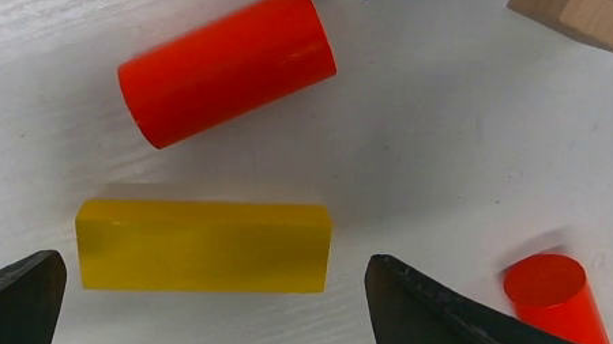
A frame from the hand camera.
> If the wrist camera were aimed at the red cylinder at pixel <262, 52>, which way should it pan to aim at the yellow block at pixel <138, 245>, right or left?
Left.
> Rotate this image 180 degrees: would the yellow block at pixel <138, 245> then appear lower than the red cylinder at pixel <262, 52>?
No.
